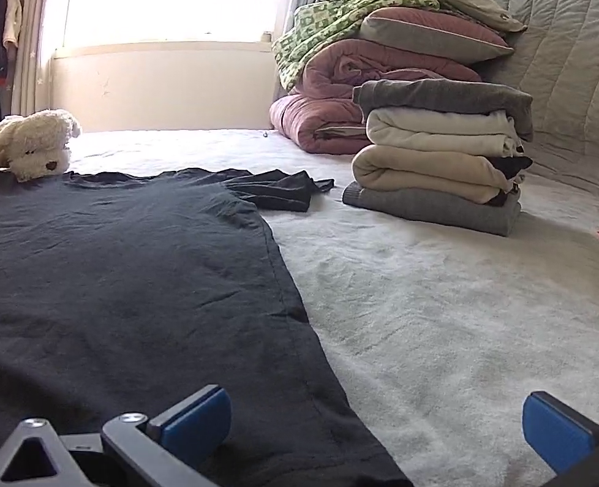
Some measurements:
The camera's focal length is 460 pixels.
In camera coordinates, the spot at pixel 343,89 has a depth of 111 centimeters.
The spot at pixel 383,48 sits 110 centimeters from the camera.
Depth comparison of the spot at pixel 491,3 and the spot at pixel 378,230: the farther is the spot at pixel 491,3.
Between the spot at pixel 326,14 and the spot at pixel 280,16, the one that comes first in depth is the spot at pixel 326,14.
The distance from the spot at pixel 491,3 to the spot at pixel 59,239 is 123 centimeters.
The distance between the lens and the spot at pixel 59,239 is 37 centimeters.
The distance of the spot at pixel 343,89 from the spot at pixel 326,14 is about 38 centimeters.
